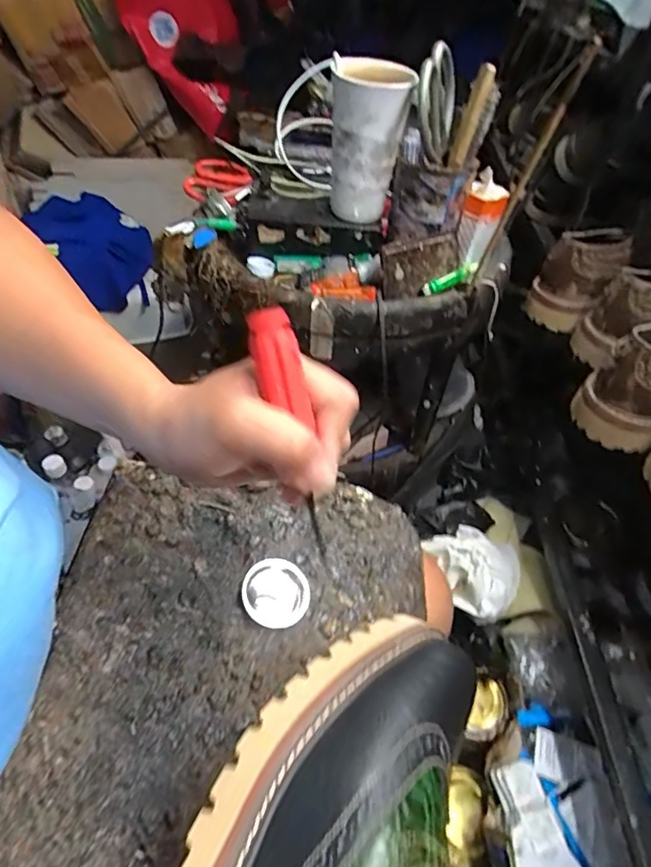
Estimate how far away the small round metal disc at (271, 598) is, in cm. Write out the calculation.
Endpoints: (275, 557), (275, 630)
Physical size ≈ 5.2 cm
Apparent size = 630 − 557 = 73 px
Focal length ≈ 500 px
Depth = focal length × physical size ÷ apparent size = 500 × 5.2 ÷ 73 = 35.6 cm
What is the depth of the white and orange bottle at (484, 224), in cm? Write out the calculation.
Endpoints: (493, 181), (461, 264)
Physical size ≈ 10.0 cm
Apparent size = √((493 − 461)² + (264 − 181)²) = 89 px
Depth = focal length × physical size ÷ apparent size = 500 × 10.0 ÷ 89 = 56.2 cm
